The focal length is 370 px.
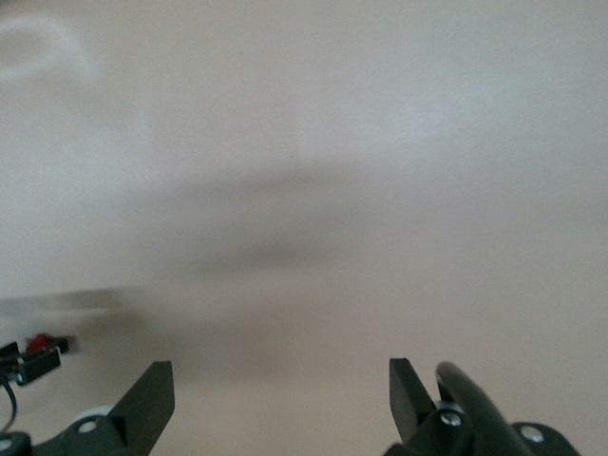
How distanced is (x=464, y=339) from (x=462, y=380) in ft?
1.517

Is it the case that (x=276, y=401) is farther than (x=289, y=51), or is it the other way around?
(x=276, y=401)

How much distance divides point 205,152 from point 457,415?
0.473 meters

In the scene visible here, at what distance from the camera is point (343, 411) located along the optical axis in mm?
574

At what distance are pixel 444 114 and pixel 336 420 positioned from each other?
479 mm

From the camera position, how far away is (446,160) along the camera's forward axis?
0.469 m

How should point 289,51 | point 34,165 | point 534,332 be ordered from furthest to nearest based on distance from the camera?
1. point 34,165
2. point 534,332
3. point 289,51

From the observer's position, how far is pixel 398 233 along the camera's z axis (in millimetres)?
498

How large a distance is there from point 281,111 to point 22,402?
2.255 ft

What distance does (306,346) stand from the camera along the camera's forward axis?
556 mm

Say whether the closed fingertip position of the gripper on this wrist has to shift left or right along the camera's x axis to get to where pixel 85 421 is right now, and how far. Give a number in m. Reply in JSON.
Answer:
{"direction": "left", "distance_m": 0.053}

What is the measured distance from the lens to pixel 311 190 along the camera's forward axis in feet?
1.642

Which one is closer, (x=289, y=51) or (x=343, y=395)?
(x=289, y=51)

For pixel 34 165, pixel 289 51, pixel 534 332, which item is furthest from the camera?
pixel 34 165

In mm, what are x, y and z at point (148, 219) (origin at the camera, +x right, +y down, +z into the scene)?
(-234, -14, 543)

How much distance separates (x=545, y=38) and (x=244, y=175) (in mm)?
402

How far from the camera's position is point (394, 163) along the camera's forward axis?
478 mm

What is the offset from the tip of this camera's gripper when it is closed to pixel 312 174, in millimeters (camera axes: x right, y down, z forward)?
(18, -134, 332)

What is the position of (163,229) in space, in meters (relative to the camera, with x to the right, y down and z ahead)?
(-0.211, 0.000, 0.543)

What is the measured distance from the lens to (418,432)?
10.0 cm

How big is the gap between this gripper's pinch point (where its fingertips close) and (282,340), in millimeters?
411

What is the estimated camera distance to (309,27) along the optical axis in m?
0.456

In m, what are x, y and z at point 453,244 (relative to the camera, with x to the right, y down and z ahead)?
(0.198, 0.020, 0.493)

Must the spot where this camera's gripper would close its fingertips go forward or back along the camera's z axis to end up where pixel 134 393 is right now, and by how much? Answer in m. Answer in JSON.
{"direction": "back", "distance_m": 0.043}

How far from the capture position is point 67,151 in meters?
0.535

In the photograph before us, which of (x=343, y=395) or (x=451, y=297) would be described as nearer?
(x=451, y=297)

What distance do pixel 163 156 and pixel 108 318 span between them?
11.17 inches
